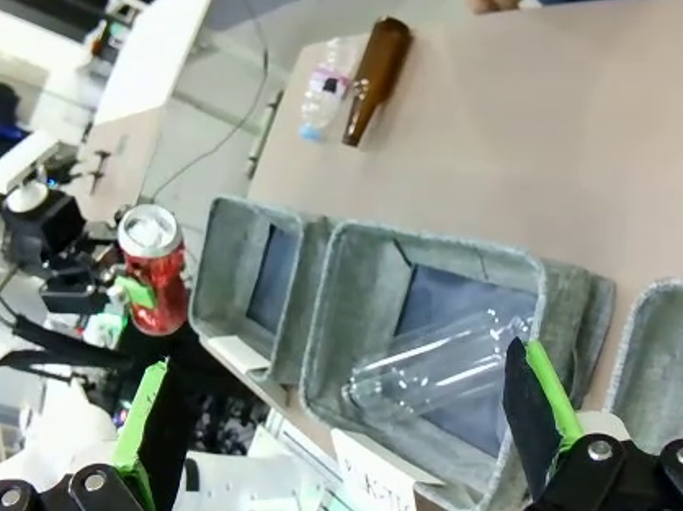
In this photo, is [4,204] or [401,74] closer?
[4,204]

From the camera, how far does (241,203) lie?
87.5cm

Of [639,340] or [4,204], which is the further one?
[4,204]

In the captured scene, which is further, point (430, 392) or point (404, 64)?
point (404, 64)

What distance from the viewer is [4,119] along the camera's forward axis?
406.8 cm

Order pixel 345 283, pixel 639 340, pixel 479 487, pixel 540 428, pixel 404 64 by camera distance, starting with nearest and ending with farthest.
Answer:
1. pixel 540 428
2. pixel 639 340
3. pixel 479 487
4. pixel 345 283
5. pixel 404 64

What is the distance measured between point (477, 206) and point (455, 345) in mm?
153

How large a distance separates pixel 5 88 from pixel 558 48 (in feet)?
15.157

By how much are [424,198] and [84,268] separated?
393 mm

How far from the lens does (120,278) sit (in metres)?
0.526

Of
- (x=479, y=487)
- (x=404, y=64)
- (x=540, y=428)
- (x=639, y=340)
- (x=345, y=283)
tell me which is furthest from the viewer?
(x=404, y=64)

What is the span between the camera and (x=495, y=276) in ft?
1.798

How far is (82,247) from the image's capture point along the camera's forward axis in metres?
0.534

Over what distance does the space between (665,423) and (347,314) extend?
0.355 m

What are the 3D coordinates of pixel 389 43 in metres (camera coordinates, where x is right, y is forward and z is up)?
(0.066, 0.768, 0.287)

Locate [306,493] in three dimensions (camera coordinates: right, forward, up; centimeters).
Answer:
(-4.9, 79.8, -33.9)

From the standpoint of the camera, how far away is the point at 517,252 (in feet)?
1.441

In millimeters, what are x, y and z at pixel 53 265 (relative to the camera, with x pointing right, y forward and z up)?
(-273, 519, -11)

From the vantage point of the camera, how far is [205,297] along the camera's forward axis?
2.911ft

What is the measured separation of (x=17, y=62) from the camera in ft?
13.194

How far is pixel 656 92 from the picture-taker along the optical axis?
48.1cm

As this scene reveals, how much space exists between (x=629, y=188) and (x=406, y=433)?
31.8cm

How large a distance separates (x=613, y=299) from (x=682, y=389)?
0.370 feet
